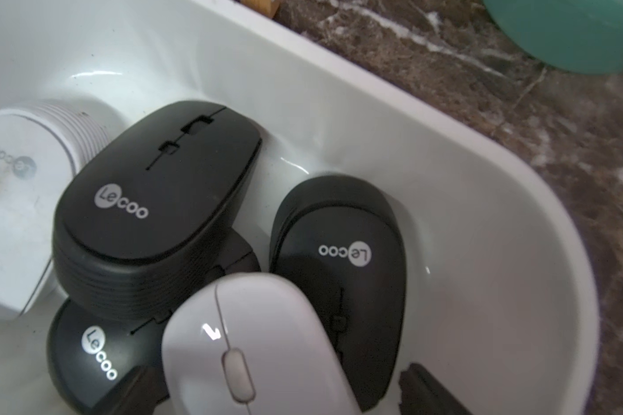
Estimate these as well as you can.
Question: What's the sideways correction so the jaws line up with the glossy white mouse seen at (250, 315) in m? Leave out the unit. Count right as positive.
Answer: -0.007

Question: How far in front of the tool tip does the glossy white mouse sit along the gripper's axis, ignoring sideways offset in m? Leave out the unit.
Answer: 0.009

